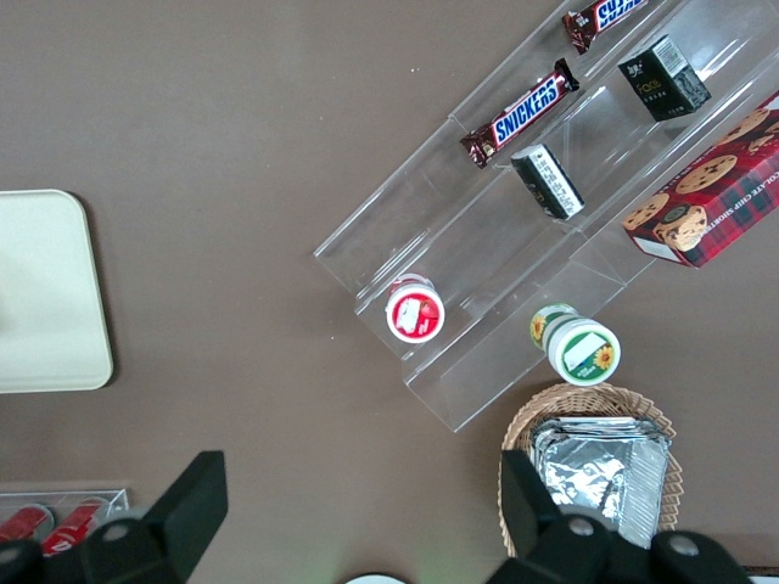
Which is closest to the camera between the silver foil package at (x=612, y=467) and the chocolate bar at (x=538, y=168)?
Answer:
the chocolate bar
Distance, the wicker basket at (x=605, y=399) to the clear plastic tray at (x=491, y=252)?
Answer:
0.240 metres
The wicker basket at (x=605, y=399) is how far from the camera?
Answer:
0.618 metres
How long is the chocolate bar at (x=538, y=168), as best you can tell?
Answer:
0.069 metres
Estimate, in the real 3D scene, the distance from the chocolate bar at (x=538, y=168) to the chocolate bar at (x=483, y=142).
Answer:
0.094 metres
